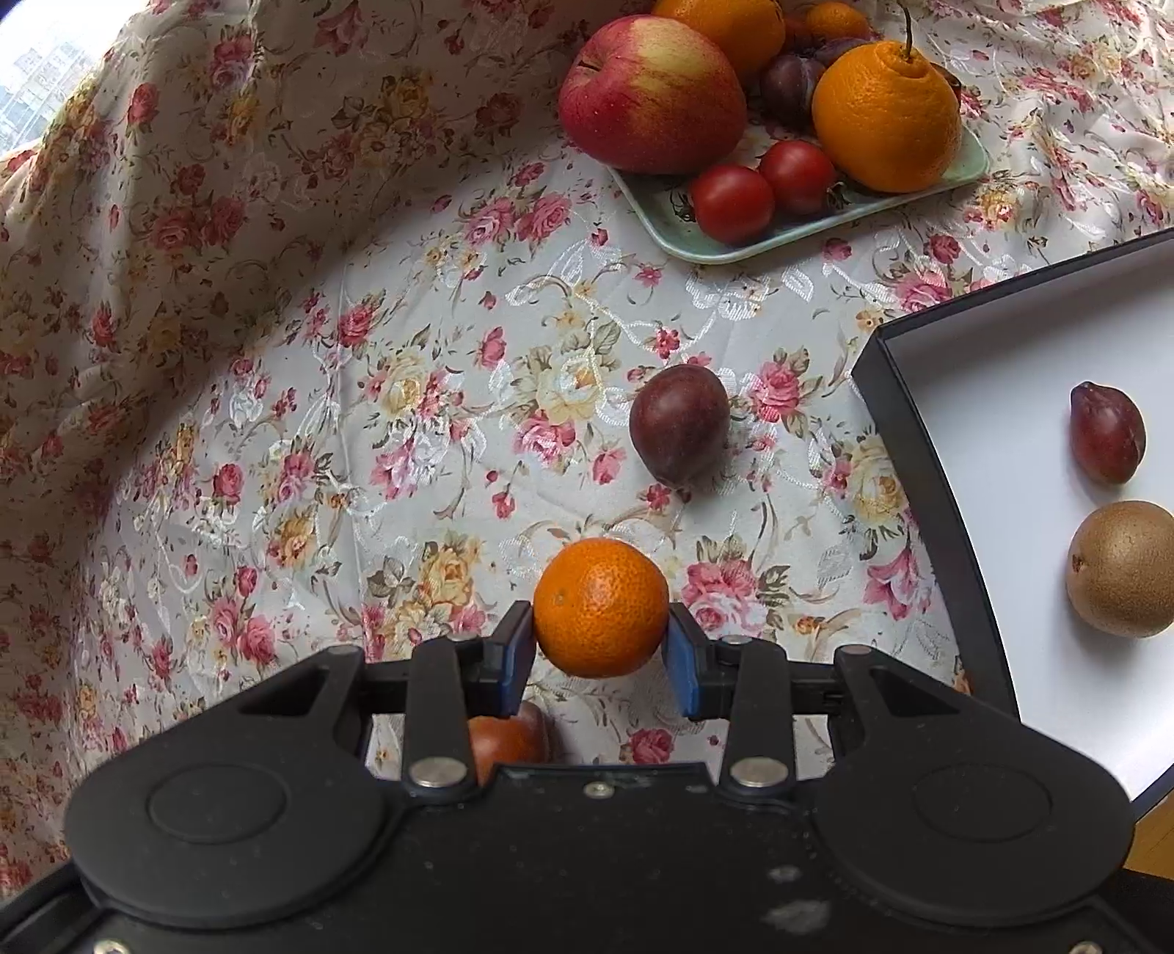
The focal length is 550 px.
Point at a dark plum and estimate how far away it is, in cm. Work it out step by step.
Location: (678, 424)
Opposite edges: (639, 456), (726, 393)
Size in pixels = √((726 - 639)² + (456 - 393)²) = 107 px
True size ≈ 3.5 cm
Depth = focal length · true size / size in pixels = 550 · 3.5 / 107 = 18.0 cm
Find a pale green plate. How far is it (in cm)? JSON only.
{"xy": [682, 227], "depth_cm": 21.2}
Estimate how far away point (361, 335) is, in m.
0.24
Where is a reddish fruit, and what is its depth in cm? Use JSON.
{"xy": [507, 738], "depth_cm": 16.4}
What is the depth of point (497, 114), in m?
0.23
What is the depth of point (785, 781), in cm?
5.3
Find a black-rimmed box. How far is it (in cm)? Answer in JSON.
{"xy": [924, 470], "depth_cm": 14.9}
